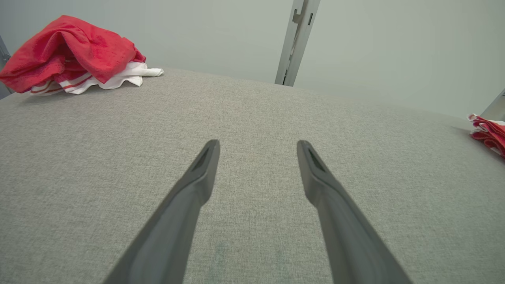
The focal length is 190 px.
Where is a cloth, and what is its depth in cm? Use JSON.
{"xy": [74, 48], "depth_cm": 24.1}
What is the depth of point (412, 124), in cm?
37.4
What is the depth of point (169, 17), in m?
0.594
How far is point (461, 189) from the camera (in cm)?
24.3
